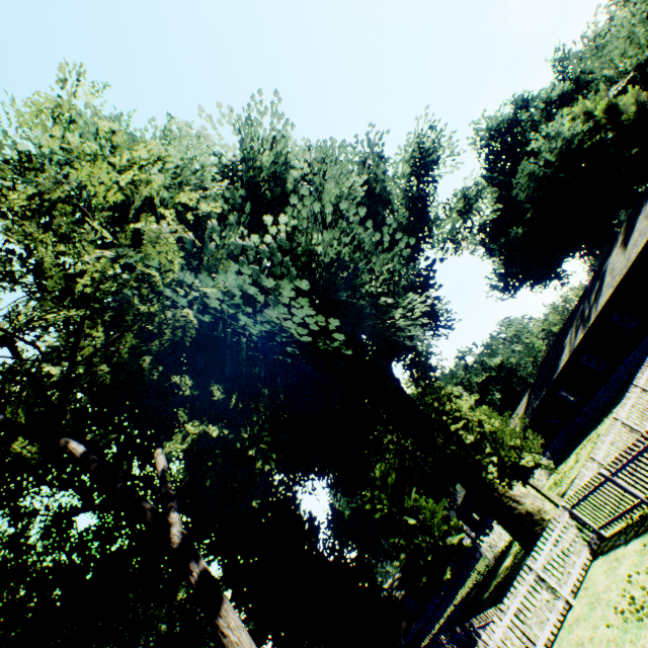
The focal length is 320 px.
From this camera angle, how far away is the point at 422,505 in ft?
135

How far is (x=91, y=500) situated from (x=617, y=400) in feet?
118

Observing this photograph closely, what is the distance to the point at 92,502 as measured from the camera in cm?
1296

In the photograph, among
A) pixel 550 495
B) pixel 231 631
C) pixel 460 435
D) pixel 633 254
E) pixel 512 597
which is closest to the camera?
pixel 231 631

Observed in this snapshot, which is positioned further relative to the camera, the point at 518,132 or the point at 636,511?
the point at 518,132

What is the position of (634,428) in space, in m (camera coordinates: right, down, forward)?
(12.32, 4.16, 12.86)

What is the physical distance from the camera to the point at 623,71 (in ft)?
113

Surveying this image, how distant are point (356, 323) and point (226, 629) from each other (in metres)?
13.8

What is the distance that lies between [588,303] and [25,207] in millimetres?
37400

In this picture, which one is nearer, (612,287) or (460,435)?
(460,435)

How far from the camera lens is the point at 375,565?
2320cm

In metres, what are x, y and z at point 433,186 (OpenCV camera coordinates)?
(10.84, -13.54, 31.97)

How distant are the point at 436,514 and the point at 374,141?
41.9 m

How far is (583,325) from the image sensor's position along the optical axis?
28.2 meters

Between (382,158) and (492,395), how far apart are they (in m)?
45.9

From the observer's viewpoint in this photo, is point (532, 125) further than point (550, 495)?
Yes

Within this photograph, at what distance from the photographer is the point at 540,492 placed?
13781 millimetres

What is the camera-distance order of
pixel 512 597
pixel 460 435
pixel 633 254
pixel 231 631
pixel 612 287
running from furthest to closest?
pixel 612 287 → pixel 633 254 → pixel 460 435 → pixel 512 597 → pixel 231 631

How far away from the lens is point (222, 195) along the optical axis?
23984 mm

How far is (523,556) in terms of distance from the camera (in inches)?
761

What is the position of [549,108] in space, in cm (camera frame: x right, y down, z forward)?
(2770, -2646, 3984)

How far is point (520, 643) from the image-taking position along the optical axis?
28.2 ft

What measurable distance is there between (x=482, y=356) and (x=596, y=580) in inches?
2314
